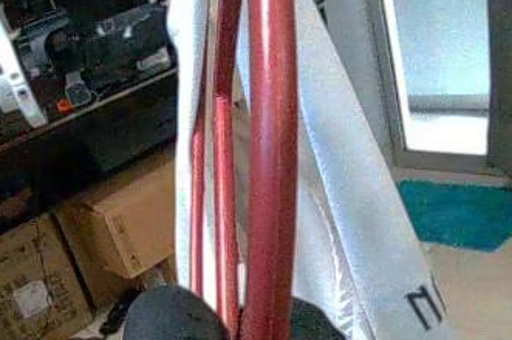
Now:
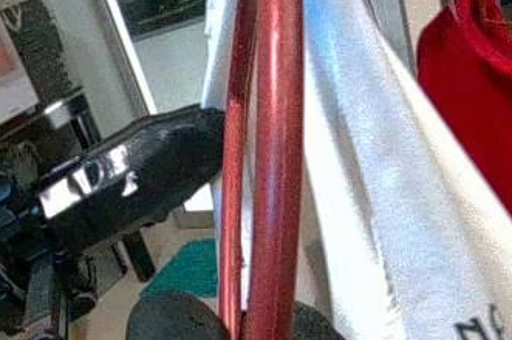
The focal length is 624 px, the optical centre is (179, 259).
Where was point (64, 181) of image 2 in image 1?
moved
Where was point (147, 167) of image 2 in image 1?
moved
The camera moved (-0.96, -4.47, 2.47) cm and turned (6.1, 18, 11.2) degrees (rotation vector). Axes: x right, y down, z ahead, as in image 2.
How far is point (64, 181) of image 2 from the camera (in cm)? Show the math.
In image 1: it moved, so can't triangulate
Estimated depth ≈ 21.5 cm
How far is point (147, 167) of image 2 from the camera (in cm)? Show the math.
In image 1: it moved, so can't triangulate
Estimated depth ≈ 20.8 cm
